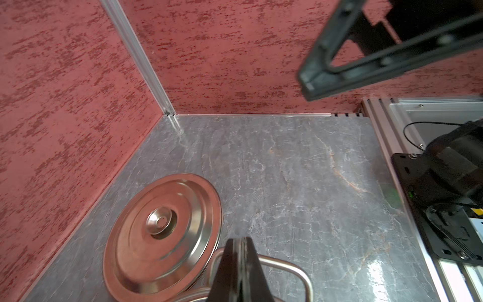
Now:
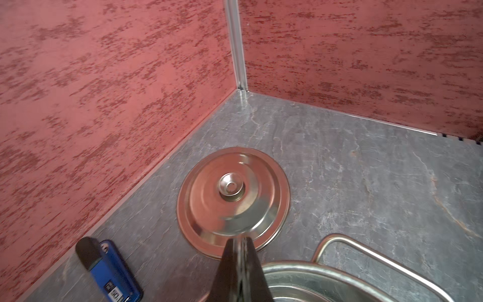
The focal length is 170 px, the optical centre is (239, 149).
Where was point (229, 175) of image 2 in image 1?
[157, 210]
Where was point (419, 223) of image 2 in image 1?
[326, 196]
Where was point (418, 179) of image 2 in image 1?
[321, 157]
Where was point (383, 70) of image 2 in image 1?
[278, 73]
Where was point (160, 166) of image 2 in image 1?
[80, 225]
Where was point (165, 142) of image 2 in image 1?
[83, 196]
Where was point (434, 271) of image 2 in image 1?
[340, 234]
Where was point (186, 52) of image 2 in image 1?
[84, 94]
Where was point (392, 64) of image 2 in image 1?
[283, 67]
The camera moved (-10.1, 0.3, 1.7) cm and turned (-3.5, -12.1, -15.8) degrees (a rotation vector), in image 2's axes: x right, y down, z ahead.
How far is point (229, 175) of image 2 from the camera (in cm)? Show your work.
Match in image 1: (157, 210)
Lens distortion: small
Without the rotation = (157, 210) rotated by (3.5, 12.1, 15.8) degrees = (188, 177)
Shift in x = 188 - 229 = -41 px
Pixels from centre = 188 - 239 = -51 px
Depth = (focal length * move right - pixels from centre * move ahead) / shift = (170 * (-10.1) - (-51) * 1.7) / (-41) = (-1717 - (-86.7)) / (-41) = -1630.3 / (-41) = 39.8 cm
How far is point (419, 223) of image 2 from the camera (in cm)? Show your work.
Match in image 1: (326, 196)
Lens distortion: small
Without the rotation = (326, 196) rotated by (3.5, 12.1, 15.8) degrees = (357, 220)
Shift in x = 357 - 419 = -62 px
Pixels from centre = 357 - 239 = 118 px
Depth = (focal length * move right - pixels from centre * move ahead) / shift = (170 * (-10.1) - 118 * 1.7) / (-62) = (-1717 - 200.6) / (-62) = -1917.6 / (-62) = 30.9 cm
